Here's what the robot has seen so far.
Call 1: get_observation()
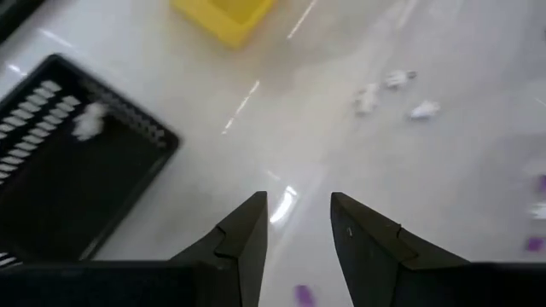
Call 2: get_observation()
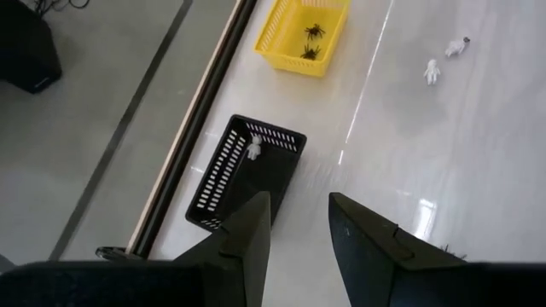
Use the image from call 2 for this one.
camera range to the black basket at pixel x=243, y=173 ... 16.0 in
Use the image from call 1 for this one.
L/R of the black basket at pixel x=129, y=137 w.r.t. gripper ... left
